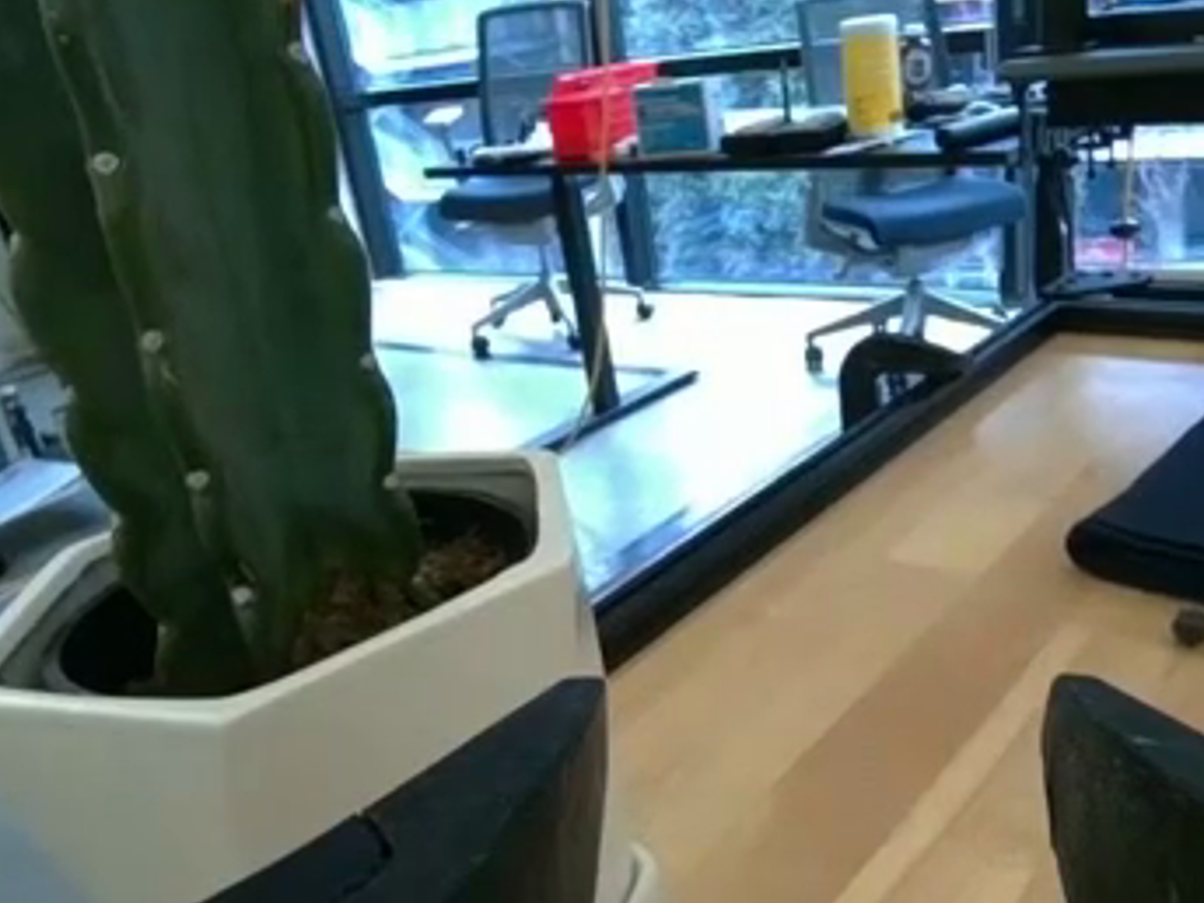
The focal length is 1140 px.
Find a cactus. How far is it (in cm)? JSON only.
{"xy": [110, 1], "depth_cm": 19.3}
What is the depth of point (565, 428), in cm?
293.9
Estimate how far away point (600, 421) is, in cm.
294.4
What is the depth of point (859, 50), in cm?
209.8
